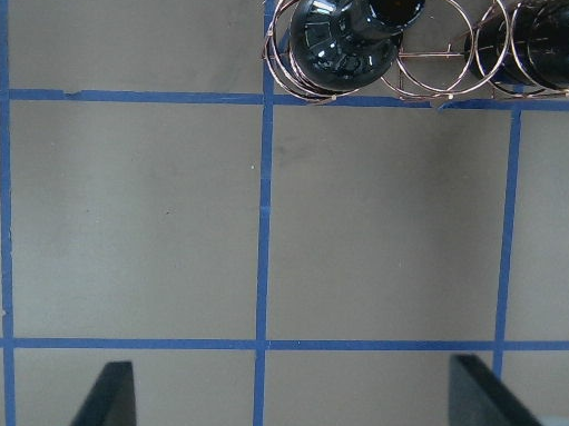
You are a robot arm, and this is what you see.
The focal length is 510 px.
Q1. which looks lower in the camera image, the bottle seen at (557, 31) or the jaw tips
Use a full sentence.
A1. The jaw tips are lower in the camera image.

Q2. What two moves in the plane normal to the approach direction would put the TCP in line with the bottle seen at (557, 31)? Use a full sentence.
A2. In the wrist camera view, aligning the jaws with the bottle seen at (557, 31) takes a move of 19.1 cm to the right and 13.9 cm up.

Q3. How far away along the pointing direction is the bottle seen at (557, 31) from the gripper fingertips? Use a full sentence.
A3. The axial distance from the jaws to the bottle seen at (557, 31) is 19.2 cm.

